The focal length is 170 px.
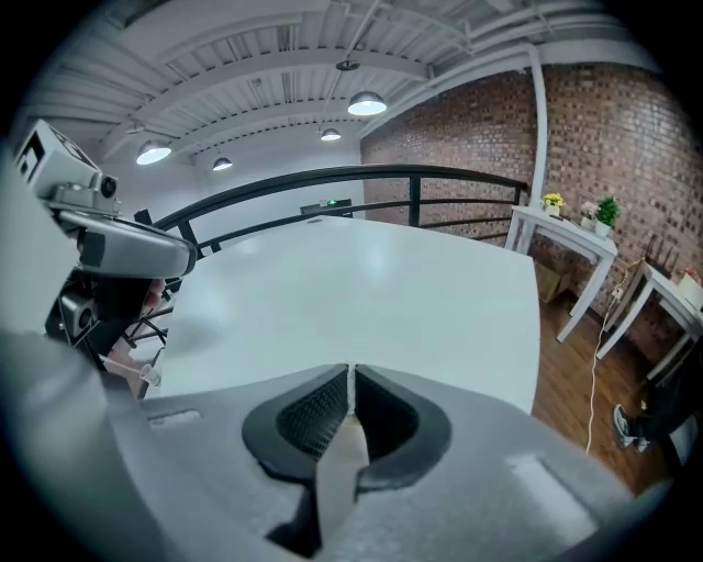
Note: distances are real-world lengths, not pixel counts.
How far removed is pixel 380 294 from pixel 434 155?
3.48 metres

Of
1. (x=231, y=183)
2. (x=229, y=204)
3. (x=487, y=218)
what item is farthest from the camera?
(x=231, y=183)

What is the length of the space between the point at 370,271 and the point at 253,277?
0.784 ft

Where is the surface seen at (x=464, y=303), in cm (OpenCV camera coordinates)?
(14.4, 2.5, 19.1)

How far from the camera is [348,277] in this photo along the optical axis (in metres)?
0.27

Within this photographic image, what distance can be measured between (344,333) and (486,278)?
238 millimetres

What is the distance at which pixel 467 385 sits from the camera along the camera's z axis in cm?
11.1

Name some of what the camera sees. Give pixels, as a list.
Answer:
- tissue [349, 388]

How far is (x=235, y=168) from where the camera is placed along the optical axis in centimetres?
380.0

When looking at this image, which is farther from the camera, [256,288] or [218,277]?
[218,277]

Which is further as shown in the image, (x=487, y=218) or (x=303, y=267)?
(x=487, y=218)

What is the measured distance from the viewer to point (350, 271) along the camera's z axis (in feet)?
0.94

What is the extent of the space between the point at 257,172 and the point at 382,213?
13.573 ft

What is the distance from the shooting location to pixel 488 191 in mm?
1730

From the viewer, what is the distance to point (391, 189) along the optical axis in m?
4.13

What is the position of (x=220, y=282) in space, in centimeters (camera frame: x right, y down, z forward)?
(-29.5, -0.3, 31.4)

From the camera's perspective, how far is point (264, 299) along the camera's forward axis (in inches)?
9.63

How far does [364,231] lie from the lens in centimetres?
47.2
